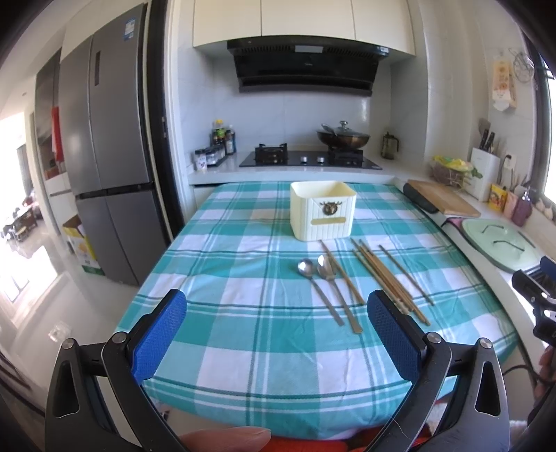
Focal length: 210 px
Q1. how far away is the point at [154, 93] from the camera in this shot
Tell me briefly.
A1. Estimated at 70.3 centimetres.

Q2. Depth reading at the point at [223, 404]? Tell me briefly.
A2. About 21.7 centimetres.

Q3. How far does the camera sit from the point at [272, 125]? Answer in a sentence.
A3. The point at [272, 125] sits about 137.8 centimetres away.

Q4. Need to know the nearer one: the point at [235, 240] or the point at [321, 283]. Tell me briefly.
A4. The point at [321, 283], it seems.

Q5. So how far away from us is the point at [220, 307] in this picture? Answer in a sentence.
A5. I'd say 38.3 centimetres.

